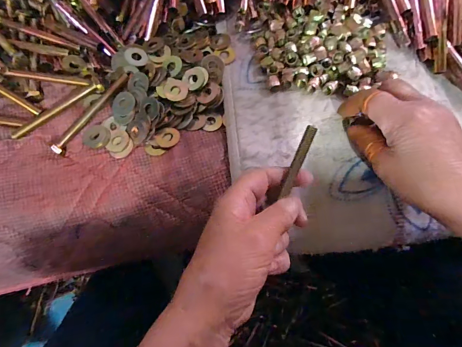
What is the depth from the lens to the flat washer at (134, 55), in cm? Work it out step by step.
Edges: (123, 57), (148, 57)
Real span parallel to the image plane ≈ 2.6 cm
Apparent span = 148 - 123 = 25 px
Focal length ≈ 300 px
Distance = focal length × real span / apparent span = 300 × 2.6 / 25 = 31.2 cm
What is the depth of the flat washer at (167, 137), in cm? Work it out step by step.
Edges: (155, 138), (180, 138)
Real span parallel to the image plane ≈ 2.5 cm
Apparent span = 180 - 155 = 25 px
Distance = focal length × real span / apparent span = 300 × 2.5 / 25 = 30.0 cm
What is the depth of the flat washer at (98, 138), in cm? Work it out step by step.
Edges: (82, 136), (111, 136)
Real span parallel to the image plane ≈ 2.9 cm
Apparent span = 111 - 82 = 29 px
Distance = focal length × real span / apparent span = 300 × 2.9 / 29 = 30.0 cm
